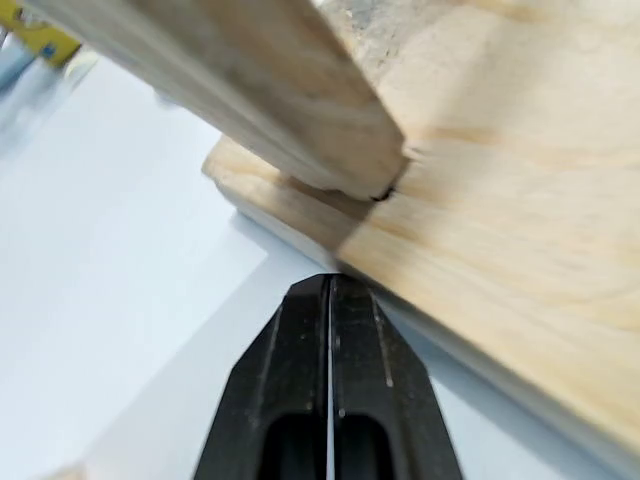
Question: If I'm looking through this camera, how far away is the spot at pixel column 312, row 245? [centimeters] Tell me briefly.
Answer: Looking through the camera, the spot at pixel column 312, row 245 is about 9.6 cm away.

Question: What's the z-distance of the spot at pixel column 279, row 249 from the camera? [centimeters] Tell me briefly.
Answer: The range from the camera to the spot at pixel column 279, row 249 is 11.7 cm.

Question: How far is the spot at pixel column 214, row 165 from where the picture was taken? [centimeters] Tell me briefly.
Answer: The camera is separated from the spot at pixel column 214, row 165 by 13.0 cm.

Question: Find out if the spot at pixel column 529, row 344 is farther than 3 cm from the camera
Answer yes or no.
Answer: yes

